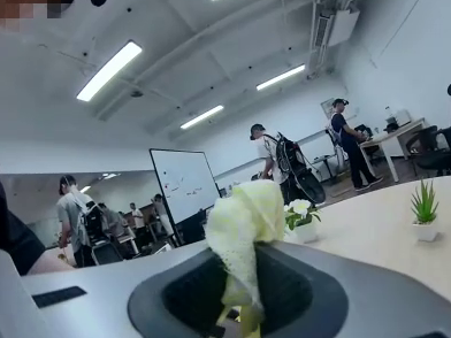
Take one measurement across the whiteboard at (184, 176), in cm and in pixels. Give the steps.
Physical span ≈ 91.0 cm
Edge pixels: (176, 150), (196, 212)
Span in pixels = √((196 - 176)² + (212 - 150)²) = 65 px
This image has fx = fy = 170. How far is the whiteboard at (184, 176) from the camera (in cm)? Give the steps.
Depth = focal length · physical span / span in pixels = 170 · 91.0 / 65 = 238.0 cm
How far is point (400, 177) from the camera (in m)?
2.308
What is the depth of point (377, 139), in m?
2.594
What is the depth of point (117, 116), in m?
3.933
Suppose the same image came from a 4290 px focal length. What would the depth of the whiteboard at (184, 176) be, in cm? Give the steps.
Depth = focal length · physical span / span in pixels = 4290 · 91.0 / 65 = 6006.0 cm
